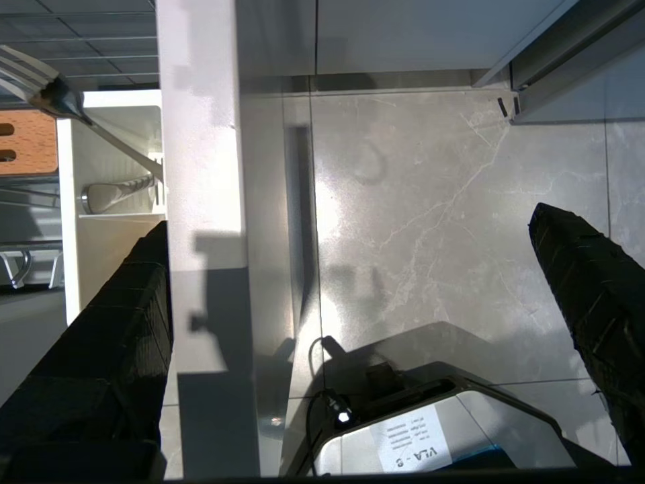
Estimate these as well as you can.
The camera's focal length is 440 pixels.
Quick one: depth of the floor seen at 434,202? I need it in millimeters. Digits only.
857
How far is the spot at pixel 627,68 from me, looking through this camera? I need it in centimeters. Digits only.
57
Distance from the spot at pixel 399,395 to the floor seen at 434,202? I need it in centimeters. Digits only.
38
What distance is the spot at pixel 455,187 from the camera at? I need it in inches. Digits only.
34
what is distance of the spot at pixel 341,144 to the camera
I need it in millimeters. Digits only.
850
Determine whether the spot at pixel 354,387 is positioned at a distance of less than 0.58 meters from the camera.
no
